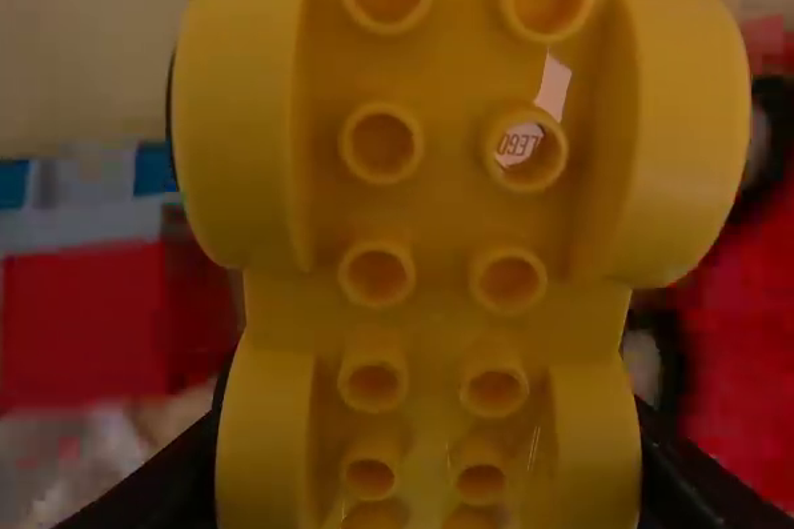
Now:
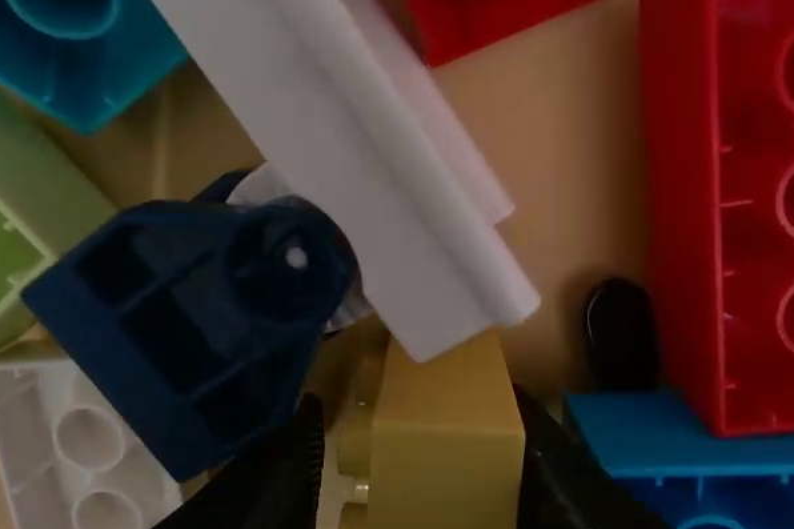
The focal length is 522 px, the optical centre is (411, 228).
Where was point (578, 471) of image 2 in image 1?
on the gripper
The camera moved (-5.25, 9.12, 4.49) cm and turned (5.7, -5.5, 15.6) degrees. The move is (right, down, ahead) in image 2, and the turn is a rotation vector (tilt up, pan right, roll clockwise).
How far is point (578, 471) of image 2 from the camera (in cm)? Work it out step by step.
Same point in image 1: it moves with the camera, so can't triangulate
Depth ≈ 6.4 cm
